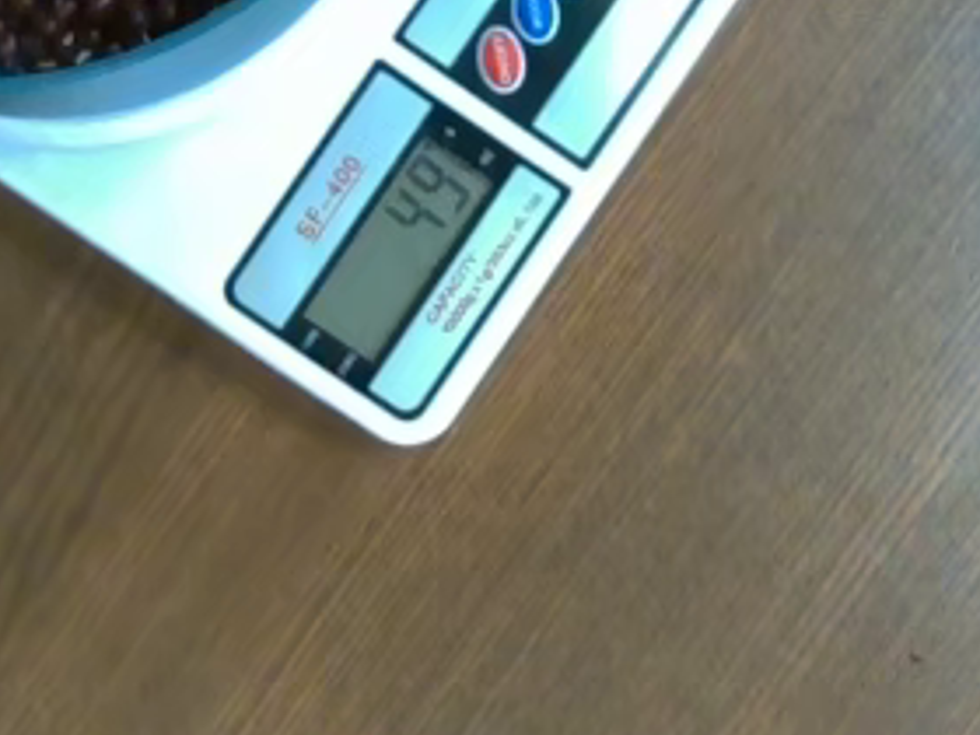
1. Planning a pinch grasp on the display: how wide is it? Answer in centimeters.
2.0
2. What's the length of the vector from the display at pixel [439, 190] to the white scale at pixel [344, 201]? Answer in centimeters.
2.3
3. What's the span of the display along its longest direction? Answer in centimeters.
5.1
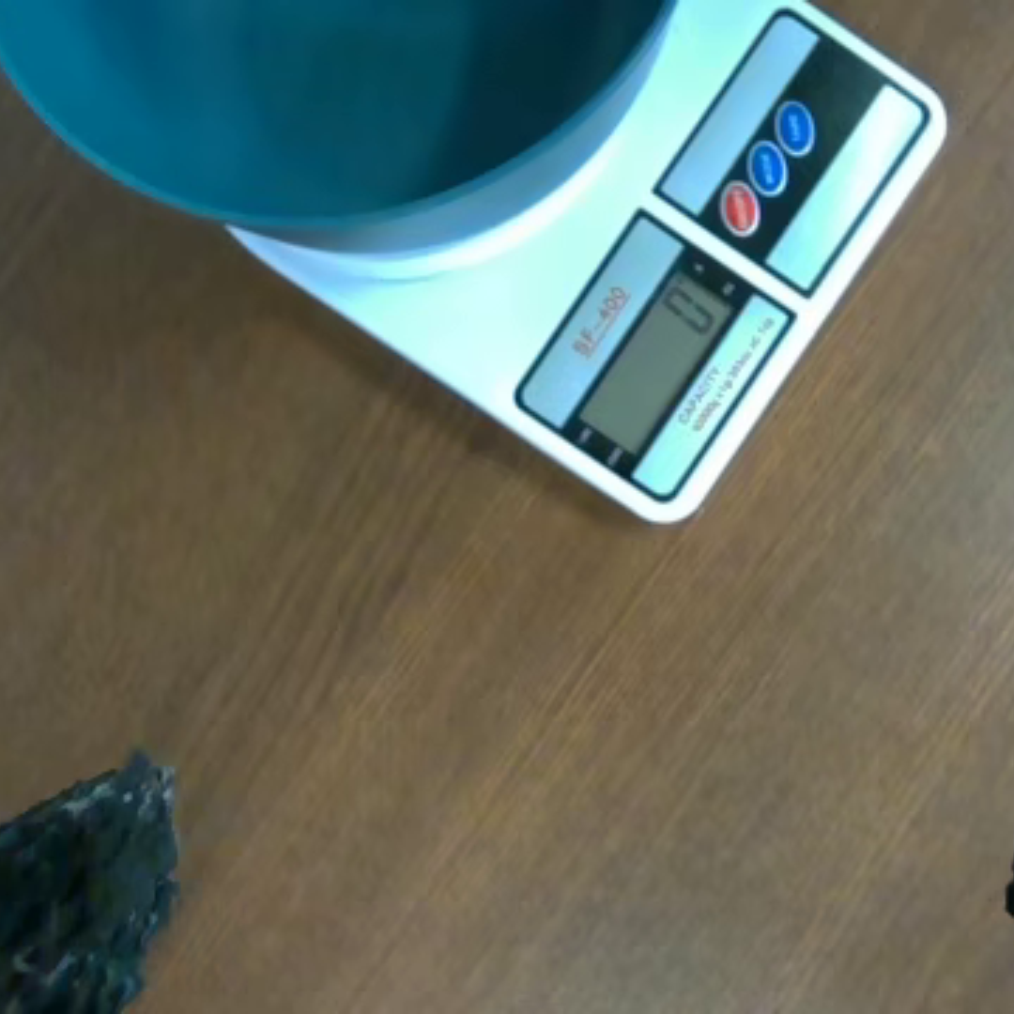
4. What's the length of the vector from the white scale at pixel [618, 322] to the display at pixel [674, 336]? Answer in centimeters.
1.7
